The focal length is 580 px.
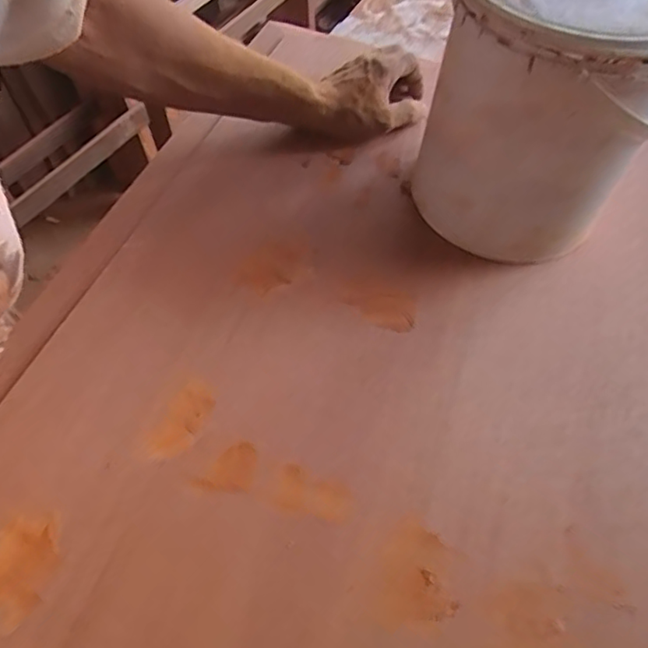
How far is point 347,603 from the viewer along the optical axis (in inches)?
13.68

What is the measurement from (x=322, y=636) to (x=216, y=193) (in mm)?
386

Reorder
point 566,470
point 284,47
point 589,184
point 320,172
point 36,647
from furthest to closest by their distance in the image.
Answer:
1. point 284,47
2. point 320,172
3. point 589,184
4. point 566,470
5. point 36,647

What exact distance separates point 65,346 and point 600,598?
402 millimetres

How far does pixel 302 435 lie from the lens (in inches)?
16.05

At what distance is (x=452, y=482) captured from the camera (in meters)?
0.393

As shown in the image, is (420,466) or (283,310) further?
(283,310)

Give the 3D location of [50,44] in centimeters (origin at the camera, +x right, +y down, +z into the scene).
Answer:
(-17.4, -17.8, 36.0)

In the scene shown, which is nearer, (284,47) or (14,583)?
(14,583)

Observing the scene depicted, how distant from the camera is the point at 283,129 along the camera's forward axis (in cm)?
58.5

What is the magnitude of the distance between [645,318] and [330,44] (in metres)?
0.475

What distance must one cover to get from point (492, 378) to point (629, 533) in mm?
134

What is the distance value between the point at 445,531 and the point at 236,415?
0.161 metres

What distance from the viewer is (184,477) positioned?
1.262 ft

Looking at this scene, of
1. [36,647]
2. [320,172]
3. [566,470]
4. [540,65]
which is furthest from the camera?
[320,172]

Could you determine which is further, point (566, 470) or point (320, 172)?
point (320, 172)

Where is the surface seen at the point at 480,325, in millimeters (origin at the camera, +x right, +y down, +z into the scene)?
(127, 1, 471)

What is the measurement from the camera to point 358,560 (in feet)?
1.189

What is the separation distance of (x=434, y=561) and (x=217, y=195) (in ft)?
1.208

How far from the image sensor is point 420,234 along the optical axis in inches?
21.14

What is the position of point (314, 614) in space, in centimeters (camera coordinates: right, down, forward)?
(-0.6, 17.2, 34.3)

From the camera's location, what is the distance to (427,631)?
1.130ft

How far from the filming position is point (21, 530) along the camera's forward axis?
35.7 centimetres
